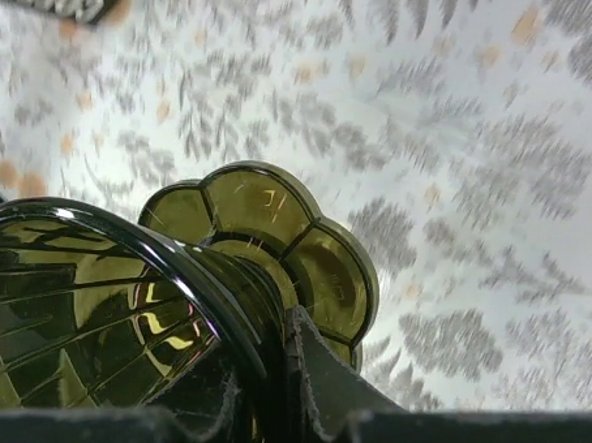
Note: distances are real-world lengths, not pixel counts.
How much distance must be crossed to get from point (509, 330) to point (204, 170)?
26.8 centimetres

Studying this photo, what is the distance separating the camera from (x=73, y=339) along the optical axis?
0.521 feet

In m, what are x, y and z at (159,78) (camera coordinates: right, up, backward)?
(-0.117, 0.122, -0.441)

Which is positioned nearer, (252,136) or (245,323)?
(245,323)

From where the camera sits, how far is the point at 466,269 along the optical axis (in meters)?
0.36

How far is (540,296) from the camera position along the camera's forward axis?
1.146 ft

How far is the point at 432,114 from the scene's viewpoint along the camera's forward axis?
1.194 ft

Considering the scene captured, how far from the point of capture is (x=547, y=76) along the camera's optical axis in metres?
0.34

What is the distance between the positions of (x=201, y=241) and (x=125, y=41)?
0.34 metres

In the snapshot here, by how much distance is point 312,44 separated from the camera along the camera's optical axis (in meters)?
0.39

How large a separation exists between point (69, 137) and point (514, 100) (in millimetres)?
384

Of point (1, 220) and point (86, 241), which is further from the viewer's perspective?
point (86, 241)

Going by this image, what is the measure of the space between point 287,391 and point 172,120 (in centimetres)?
38.9

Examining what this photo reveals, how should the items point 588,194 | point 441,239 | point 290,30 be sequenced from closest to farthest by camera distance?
point 588,194, point 441,239, point 290,30

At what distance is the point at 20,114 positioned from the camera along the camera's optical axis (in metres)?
0.50

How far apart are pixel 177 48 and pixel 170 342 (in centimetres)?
32.0

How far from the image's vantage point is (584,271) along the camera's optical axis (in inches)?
13.33

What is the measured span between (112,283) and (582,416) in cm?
15.4

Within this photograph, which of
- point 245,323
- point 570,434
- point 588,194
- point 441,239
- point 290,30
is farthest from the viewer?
point 290,30

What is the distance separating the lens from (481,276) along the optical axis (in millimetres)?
362

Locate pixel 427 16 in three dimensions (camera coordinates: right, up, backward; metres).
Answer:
(0.089, 0.139, -0.360)

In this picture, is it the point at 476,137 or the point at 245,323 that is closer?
the point at 245,323

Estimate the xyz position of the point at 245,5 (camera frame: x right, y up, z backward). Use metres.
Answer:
(-0.039, 0.167, -0.406)
